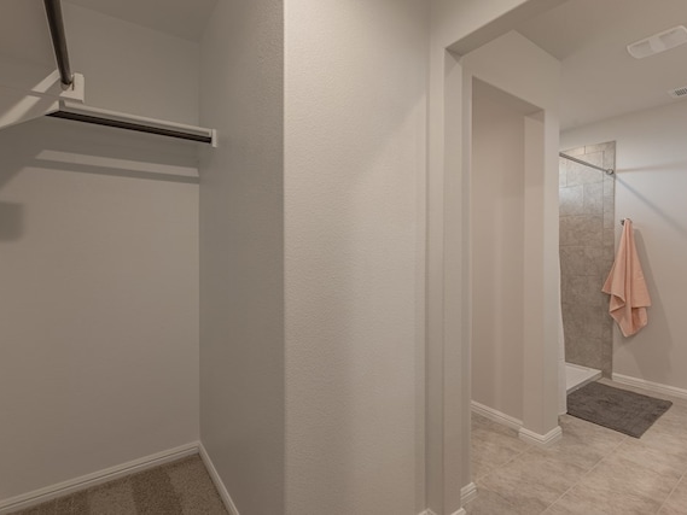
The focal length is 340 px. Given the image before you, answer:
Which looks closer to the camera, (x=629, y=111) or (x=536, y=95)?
(x=536, y=95)

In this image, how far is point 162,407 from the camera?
2038mm

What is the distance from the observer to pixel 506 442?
232 cm

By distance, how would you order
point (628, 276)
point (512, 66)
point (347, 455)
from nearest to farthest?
point (347, 455)
point (512, 66)
point (628, 276)

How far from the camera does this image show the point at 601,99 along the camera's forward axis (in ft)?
10.5

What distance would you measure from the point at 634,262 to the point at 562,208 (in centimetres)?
90

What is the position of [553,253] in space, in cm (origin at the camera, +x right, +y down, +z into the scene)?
(142, -2, 236)

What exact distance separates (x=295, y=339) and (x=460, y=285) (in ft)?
2.72

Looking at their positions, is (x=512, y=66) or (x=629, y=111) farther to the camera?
(x=629, y=111)

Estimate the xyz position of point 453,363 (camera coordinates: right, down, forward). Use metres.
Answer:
(0.50, 0.48, 1.57)

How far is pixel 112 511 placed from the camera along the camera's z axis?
164cm

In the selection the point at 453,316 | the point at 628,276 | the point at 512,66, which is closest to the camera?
the point at 453,316

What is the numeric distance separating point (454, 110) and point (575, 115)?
2868 millimetres

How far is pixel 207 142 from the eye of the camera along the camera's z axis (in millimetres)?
1859

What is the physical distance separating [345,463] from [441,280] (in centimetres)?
85

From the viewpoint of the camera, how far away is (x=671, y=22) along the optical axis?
2.15 metres

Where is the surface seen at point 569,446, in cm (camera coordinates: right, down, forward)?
(149, 125, 230)

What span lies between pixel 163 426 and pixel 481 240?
256 cm

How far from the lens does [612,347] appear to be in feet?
11.7

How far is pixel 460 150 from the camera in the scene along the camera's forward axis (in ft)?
5.17

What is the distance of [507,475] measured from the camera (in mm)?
1983

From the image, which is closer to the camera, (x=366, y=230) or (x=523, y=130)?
(x=366, y=230)

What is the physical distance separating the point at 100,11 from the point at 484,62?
2152 millimetres
